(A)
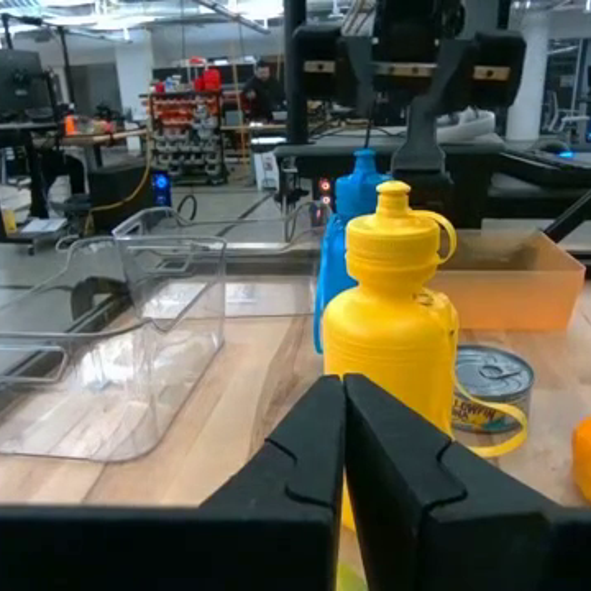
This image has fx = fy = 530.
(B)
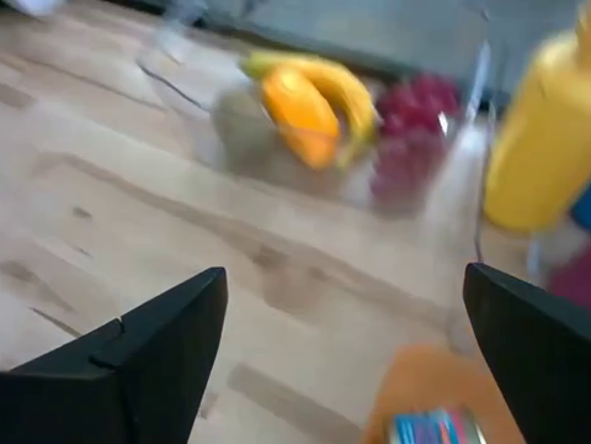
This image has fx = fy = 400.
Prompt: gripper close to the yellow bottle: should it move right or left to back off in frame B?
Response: Left.

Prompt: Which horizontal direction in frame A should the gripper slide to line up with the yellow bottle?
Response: Right.

